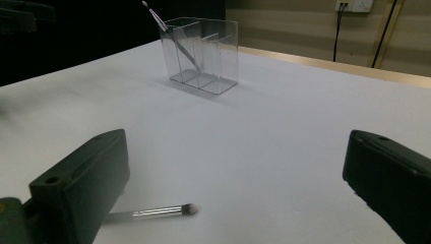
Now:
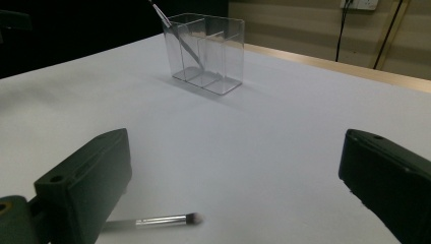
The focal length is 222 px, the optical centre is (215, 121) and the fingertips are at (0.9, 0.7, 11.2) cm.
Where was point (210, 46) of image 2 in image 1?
[206, 48]
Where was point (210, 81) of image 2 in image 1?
[207, 82]
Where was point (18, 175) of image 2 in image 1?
[19, 174]
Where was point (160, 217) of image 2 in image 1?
[157, 209]
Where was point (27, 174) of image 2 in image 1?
[28, 173]
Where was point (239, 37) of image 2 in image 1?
[233, 37]
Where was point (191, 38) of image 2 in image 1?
[187, 40]
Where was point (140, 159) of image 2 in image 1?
[138, 156]
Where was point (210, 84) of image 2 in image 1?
[207, 85]
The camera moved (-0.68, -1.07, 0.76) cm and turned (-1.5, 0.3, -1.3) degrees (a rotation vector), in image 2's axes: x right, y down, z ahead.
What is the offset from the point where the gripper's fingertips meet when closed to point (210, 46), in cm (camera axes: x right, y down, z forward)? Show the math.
Match in image 1: (206, 48)
Lens distortion: small
Without the rotation = (206, 48) rotated by (1.5, -0.3, 1.3) degrees = (206, 41)
Shift in y = 41 - 46 = -5 px, too small to triangulate
Depth by eye ≈ 30.9 cm
Right of the camera = (x - centre x) * depth / focal length = (210 - 215) * 30.9 / 222 = -0.7 cm
Down from the camera = (y - centre y) * depth / focal length = (46 - 121) * 30.9 / 222 = -10.4 cm
From the fingertips = (right, down, depth) - fingertips = (-0.7, -10.4, 30.9) - (0.9, 0.7, 11.2) = (-1.6, -11.1, 19.7) cm
Between the fingers? no
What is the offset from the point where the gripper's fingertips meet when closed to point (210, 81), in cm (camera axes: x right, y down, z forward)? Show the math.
Match in image 1: (207, 82)
Lens distortion: small
Without the rotation = (207, 82) rotated by (1.5, -0.3, 1.3) degrees = (207, 76)
Shift in y = 76 - 81 = -5 px, too small to triangulate
Depth by eye ≈ 34.5 cm
Right of the camera ≈ -0.6 cm
Down from the camera ≈ -6.2 cm
From the fingertips = (right, down, depth) - fingertips = (-0.6, -6.2, 34.5) - (0.9, 0.7, 11.2) = (-1.5, -6.9, 23.3) cm
Between the fingers? no
